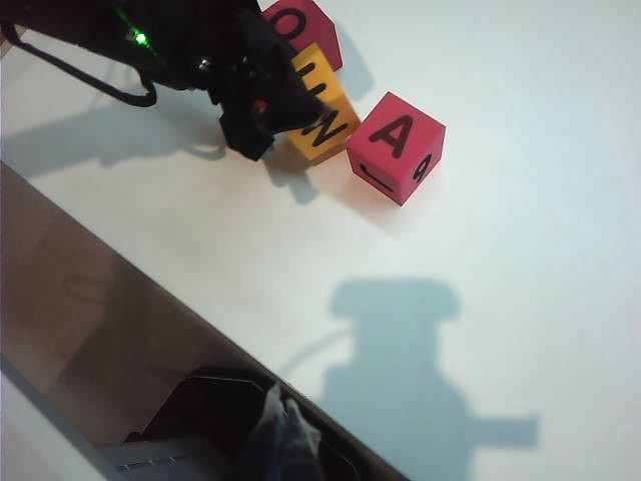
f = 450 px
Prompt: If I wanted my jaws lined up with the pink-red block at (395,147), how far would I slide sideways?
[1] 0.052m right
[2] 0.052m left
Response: 1

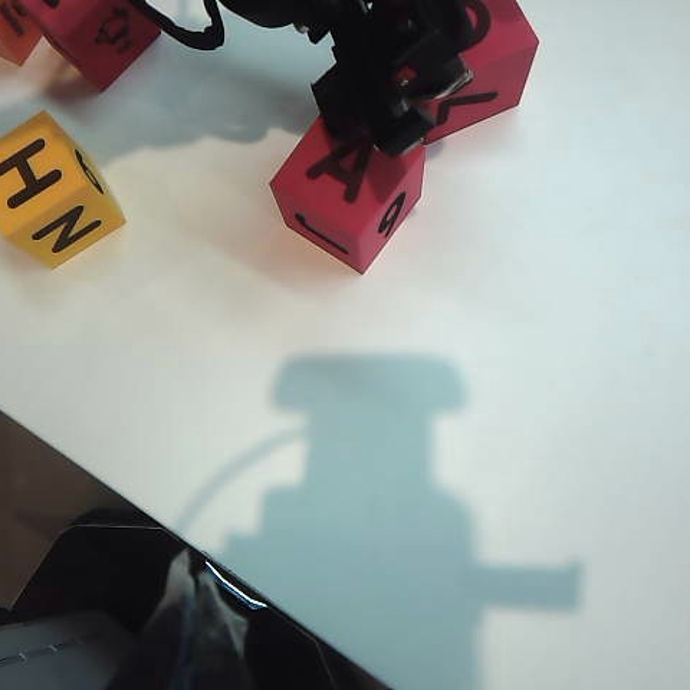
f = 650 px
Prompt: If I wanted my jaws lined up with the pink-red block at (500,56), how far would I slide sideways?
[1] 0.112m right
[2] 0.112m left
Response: 1

